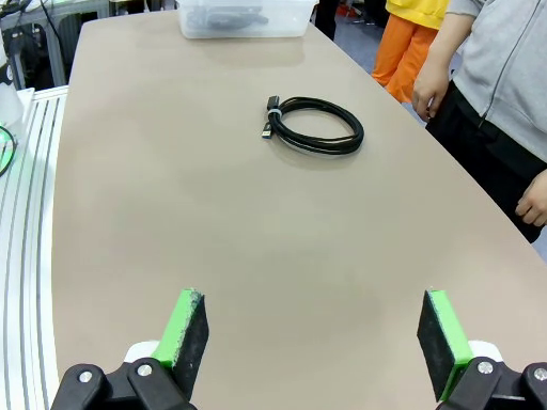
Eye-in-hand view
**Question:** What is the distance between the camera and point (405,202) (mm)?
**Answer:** 495 mm

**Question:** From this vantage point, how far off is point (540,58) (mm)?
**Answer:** 521 mm

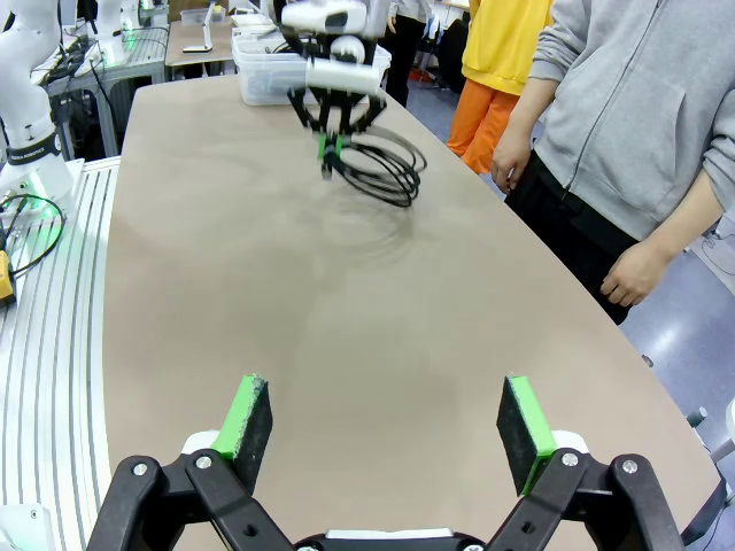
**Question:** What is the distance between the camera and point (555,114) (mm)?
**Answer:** 680 mm

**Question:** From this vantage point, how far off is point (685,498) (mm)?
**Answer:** 314 mm

